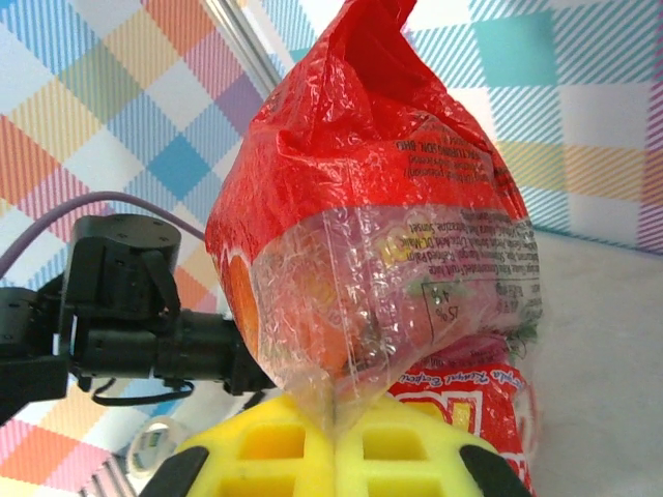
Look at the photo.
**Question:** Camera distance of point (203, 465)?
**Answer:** ~5.9cm

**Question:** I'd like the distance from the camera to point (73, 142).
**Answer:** ~60.8cm

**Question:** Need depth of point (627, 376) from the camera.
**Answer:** ~47.7cm

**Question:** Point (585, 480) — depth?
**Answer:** ~43.6cm

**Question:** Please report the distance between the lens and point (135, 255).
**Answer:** ~27.3cm

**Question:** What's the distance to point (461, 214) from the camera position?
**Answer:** ~9.8cm

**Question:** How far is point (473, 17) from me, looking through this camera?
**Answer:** ~46.6cm

